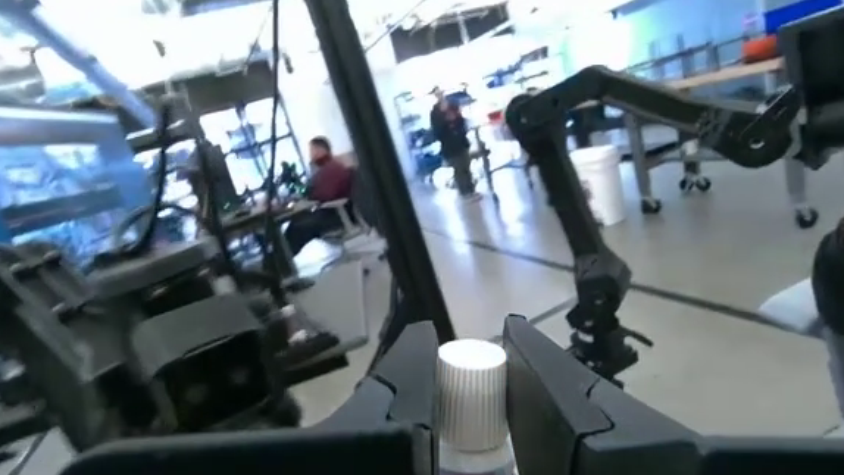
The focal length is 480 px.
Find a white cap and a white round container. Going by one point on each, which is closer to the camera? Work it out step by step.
White cap: at (474, 425), depth ~ 9.3 cm
White round container: at (594, 159), depth ~ 352.2 cm
Compare the depths: 9.3 < 352.2
Closer: white cap
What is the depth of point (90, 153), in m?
1.11
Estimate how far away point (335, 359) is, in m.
0.87
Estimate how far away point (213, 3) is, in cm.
405.3
